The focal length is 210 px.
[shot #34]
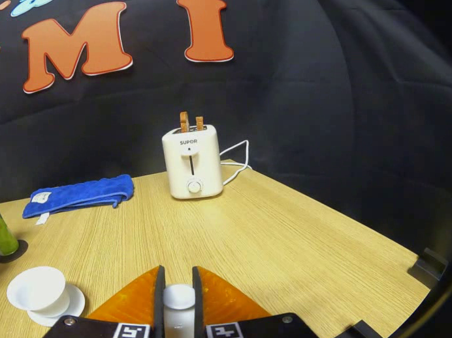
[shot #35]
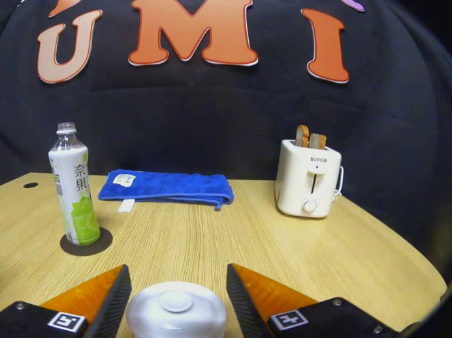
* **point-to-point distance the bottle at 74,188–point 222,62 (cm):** 53.5
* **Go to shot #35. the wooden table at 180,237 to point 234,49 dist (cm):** 57.6
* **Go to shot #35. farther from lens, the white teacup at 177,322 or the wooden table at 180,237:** wooden table
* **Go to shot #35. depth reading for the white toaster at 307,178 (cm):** 43.1
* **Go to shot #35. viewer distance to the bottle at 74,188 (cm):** 23.1
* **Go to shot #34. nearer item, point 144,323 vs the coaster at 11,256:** point 144,323
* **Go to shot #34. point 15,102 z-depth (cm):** 38.1
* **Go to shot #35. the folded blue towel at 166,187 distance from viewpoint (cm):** 53.0
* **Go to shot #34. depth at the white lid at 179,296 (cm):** 10.4
